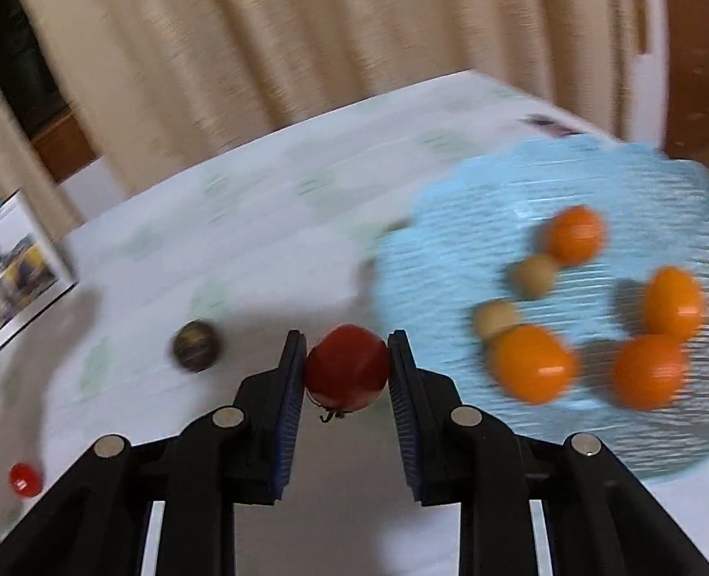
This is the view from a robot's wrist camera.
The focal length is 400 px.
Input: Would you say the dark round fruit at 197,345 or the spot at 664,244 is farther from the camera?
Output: The dark round fruit at 197,345
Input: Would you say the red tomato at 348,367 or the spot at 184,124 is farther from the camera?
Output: The spot at 184,124
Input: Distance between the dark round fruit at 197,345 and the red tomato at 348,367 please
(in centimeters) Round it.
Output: ~17 cm
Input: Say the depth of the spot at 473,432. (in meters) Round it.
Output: ~0.07 m
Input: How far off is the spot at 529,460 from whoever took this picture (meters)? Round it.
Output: ~0.07 m
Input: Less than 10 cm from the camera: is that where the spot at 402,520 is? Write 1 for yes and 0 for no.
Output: 0
